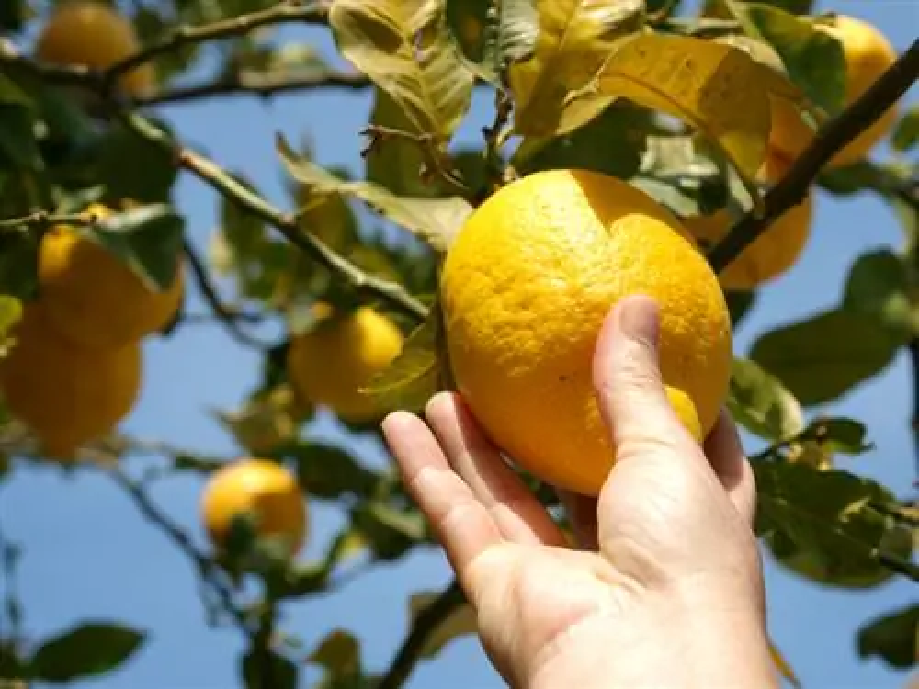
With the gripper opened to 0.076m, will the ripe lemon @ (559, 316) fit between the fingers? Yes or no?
No.
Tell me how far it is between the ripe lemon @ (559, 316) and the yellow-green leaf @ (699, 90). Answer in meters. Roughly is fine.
About 0.11m, straight-line.
